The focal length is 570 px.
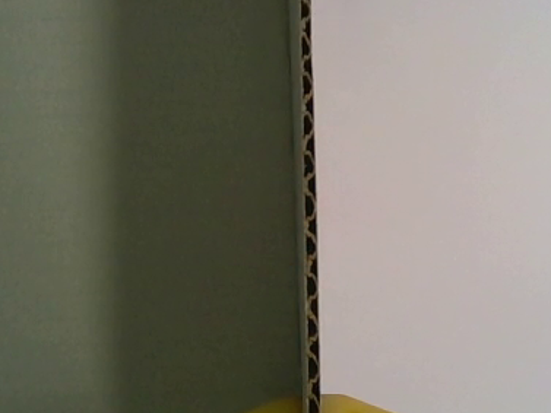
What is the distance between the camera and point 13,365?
0.101m

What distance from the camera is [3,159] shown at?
0.100 m

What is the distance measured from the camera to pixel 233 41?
10.0cm

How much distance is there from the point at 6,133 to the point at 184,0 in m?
0.038

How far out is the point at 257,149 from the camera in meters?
0.101

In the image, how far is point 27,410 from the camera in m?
0.101

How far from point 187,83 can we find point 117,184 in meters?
0.022

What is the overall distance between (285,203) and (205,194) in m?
0.014

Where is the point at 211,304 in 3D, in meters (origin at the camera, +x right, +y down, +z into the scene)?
(-0.011, 0.017, 0.103)

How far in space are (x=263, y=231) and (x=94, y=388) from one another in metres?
0.041

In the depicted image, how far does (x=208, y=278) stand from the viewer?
0.336 feet

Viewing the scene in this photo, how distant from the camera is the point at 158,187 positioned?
10.1 centimetres

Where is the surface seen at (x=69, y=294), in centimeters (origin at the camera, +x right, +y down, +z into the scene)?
(-3.6, 1.5, 10.1)

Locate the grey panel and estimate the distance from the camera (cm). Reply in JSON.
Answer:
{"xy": [44, 224], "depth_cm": 10.0}

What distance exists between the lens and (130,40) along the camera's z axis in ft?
0.325
